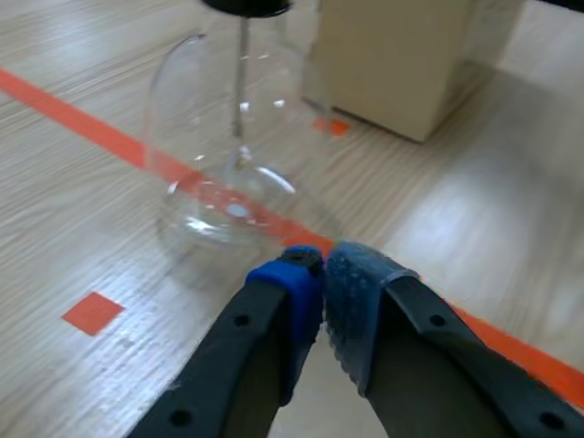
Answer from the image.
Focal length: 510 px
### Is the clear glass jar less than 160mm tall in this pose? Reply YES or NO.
YES

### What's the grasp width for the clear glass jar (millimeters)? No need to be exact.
87

